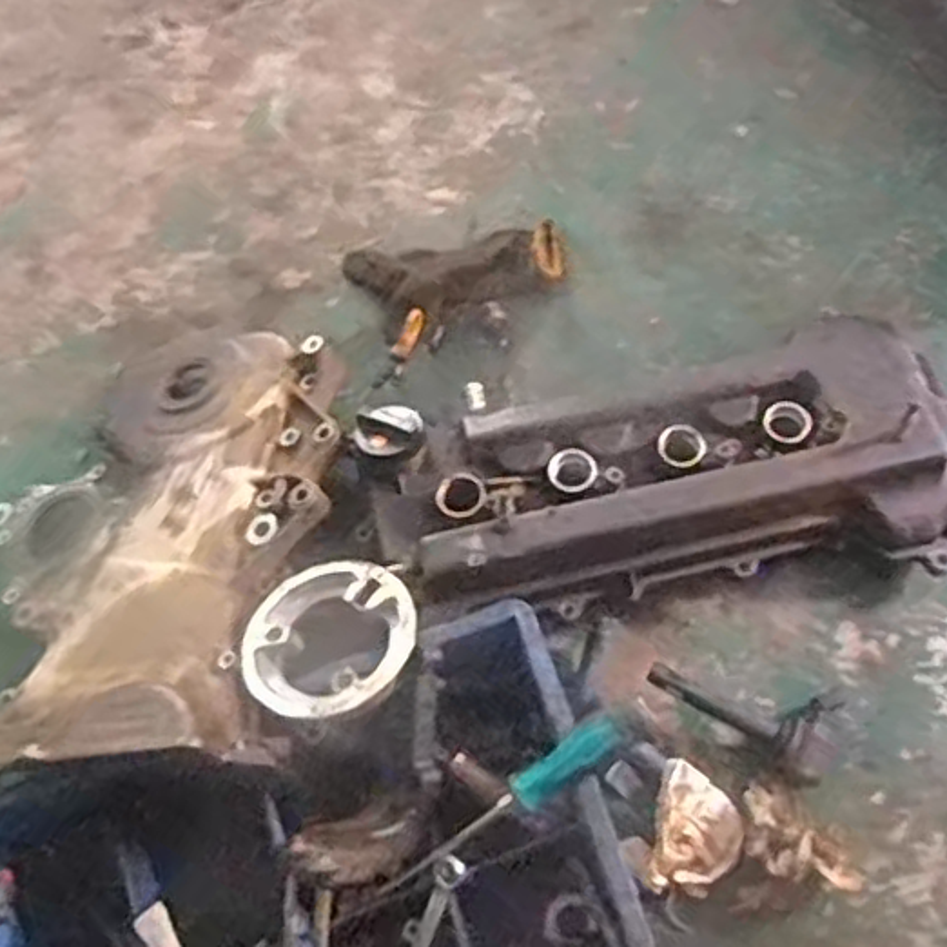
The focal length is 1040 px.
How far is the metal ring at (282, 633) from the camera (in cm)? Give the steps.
Endpoints: (238, 643), (416, 643)
Physical size ≈ 12.6 cm
Size in the image = 416 − 238 = 178 px
Distance from the camera = focal length × physical size / size in the image = 1040 × 12.6 / 178 = 73.6 cm
